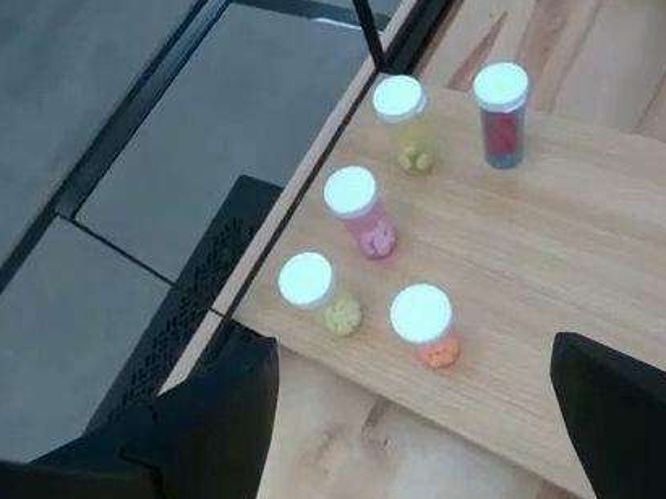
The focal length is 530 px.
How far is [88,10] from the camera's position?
2.186m

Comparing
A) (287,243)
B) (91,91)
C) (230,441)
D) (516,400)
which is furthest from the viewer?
(91,91)

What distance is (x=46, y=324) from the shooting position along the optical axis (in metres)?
1.561

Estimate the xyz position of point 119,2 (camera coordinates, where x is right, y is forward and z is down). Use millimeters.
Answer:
(-842, 2151, -976)

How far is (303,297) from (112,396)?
0.555m

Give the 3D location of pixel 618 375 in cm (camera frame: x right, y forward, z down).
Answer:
(4.5, 7.9, 2.0)

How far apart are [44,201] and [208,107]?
24.56 inches

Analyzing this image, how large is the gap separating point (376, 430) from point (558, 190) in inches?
6.91

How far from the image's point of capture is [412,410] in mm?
265

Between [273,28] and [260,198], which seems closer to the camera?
[260,198]

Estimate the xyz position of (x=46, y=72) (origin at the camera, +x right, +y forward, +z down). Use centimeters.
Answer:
(-109.6, 209.1, -67.8)

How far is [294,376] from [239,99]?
4.968 feet

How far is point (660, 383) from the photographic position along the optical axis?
7.7 centimetres

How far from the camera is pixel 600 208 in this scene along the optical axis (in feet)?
0.918

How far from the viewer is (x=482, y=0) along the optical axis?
43.2 cm

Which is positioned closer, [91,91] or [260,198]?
[260,198]

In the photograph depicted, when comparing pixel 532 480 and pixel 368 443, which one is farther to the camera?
pixel 368 443

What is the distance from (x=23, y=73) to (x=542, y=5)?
7.401 feet

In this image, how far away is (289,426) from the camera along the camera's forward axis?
1.074 ft

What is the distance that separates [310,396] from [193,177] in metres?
1.400

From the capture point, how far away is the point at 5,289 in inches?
65.71

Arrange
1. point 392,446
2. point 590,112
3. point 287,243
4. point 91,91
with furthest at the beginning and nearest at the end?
point 91,91, point 590,112, point 287,243, point 392,446

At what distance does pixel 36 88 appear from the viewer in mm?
2067
